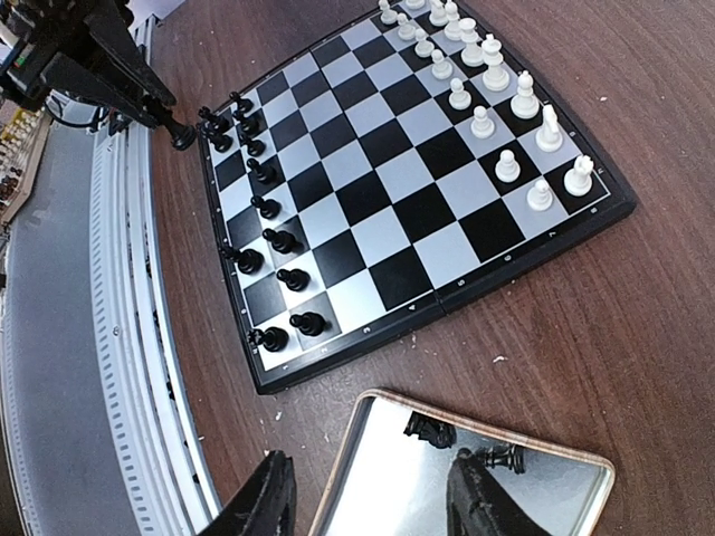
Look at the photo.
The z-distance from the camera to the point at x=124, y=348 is 0.332 m.
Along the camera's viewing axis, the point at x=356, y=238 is 0.251 m out.
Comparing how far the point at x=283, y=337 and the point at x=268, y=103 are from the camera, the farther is the point at x=268, y=103.
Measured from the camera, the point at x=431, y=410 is 0.211 m away.
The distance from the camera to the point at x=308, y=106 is 0.297 m.
